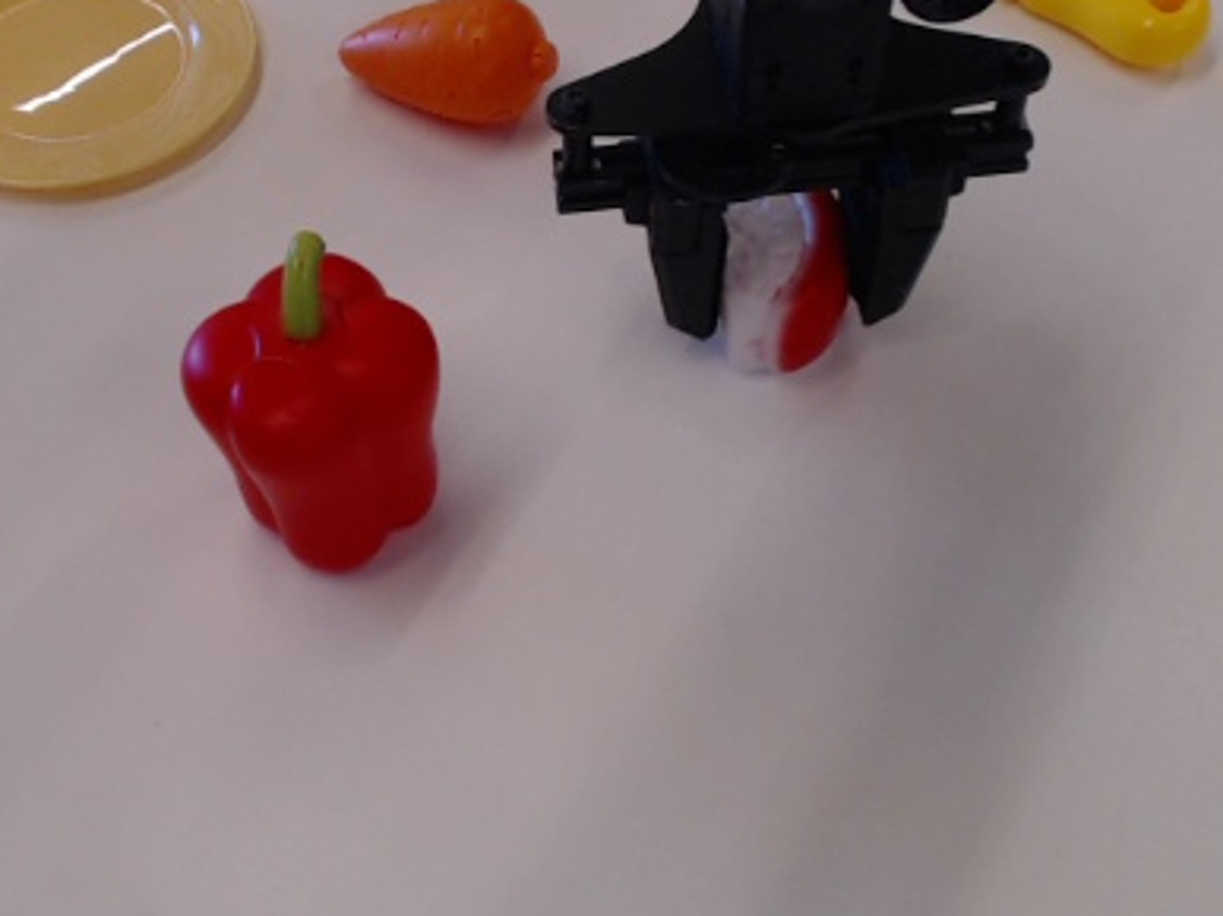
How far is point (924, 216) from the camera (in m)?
0.41
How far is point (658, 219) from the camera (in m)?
0.40
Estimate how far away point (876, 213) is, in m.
0.42
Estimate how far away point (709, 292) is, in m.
0.42
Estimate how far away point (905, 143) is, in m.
0.40
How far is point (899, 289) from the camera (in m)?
0.43
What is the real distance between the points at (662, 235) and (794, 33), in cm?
5.7
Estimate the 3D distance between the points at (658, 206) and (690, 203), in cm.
0.7
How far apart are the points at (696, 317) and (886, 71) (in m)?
0.07
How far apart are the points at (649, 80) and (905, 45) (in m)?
0.05
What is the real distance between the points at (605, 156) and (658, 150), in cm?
1.4
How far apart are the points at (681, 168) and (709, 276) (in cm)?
2.9
